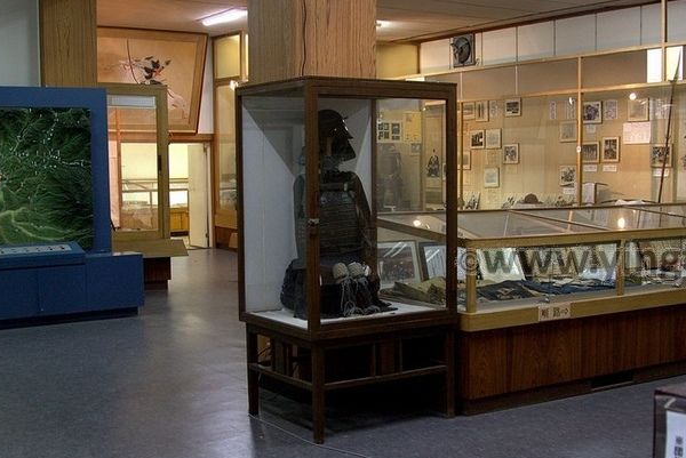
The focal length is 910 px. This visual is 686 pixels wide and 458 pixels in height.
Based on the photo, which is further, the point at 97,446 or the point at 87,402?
the point at 87,402

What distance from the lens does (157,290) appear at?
427 inches

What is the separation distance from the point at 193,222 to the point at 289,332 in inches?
442

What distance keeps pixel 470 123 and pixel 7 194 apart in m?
7.38

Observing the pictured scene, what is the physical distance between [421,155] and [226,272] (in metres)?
7.23

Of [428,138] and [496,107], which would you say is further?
[496,107]

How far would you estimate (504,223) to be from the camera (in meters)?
6.06

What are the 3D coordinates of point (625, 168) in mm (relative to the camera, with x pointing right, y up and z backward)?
(3643, 779, -11729)

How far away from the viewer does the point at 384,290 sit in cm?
570

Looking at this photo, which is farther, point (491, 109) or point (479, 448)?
point (491, 109)

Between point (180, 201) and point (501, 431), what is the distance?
11664 mm

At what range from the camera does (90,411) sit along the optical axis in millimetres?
5617

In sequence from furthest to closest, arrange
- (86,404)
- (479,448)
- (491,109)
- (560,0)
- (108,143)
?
1. (491,109)
2. (560,0)
3. (108,143)
4. (86,404)
5. (479,448)

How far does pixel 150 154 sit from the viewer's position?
1073 centimetres

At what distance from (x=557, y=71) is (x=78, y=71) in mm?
6436

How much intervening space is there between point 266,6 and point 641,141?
728cm

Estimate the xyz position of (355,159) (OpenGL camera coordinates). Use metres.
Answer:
(0.07, 0.42, -5.58)

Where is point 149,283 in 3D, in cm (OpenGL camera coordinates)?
(-232, -66, -1096)

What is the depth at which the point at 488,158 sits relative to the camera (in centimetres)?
1382

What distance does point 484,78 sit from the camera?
13.8m

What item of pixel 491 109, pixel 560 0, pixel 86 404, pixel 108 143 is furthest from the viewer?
pixel 491 109

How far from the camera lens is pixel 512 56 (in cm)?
1340

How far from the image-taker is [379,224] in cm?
558
